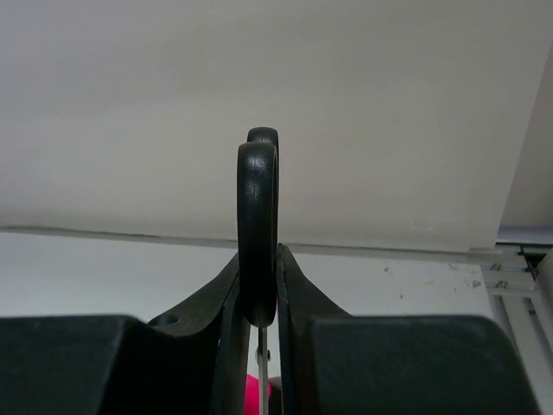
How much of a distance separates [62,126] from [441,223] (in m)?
0.555

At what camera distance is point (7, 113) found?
1.704ft

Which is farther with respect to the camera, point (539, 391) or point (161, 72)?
point (161, 72)

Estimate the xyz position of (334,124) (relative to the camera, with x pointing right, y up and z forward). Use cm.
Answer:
(6.5, 9.8, 39.5)

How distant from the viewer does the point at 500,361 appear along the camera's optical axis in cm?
3.2

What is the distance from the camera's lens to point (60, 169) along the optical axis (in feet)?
1.841

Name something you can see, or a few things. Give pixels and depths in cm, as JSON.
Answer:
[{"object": "metal rail", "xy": [514, 268], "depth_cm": 42.4}, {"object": "scissors", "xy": [257, 216], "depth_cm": 9.4}]

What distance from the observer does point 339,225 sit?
0.482m

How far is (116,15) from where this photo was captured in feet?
1.254

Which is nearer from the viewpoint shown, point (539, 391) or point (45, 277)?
point (539, 391)

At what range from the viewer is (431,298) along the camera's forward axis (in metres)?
0.392

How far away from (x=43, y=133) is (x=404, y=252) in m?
0.568

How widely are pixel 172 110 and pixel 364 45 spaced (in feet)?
0.808

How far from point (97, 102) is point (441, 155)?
0.448 m

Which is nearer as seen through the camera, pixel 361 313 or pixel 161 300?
pixel 361 313

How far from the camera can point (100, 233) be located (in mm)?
627

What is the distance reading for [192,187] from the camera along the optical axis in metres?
0.509

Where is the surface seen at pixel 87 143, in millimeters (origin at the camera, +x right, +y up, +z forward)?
(-287, 101, 510)
